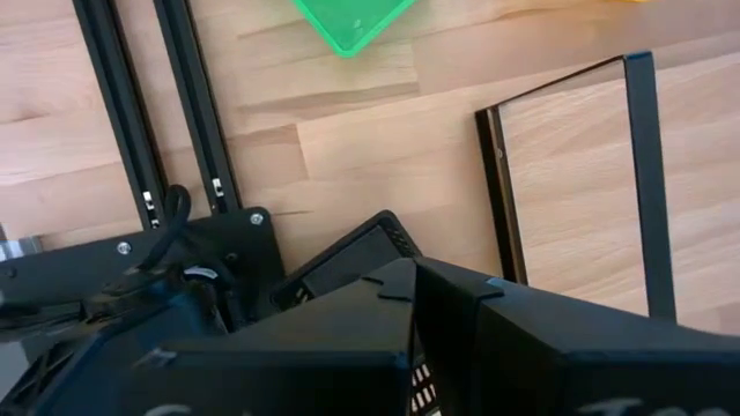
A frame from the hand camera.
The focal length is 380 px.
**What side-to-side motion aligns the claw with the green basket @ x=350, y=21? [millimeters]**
28mm to the left.

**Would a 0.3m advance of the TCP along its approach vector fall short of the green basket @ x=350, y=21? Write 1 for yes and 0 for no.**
0

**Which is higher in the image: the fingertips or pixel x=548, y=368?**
The fingertips.

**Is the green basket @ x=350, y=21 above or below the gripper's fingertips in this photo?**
Above.

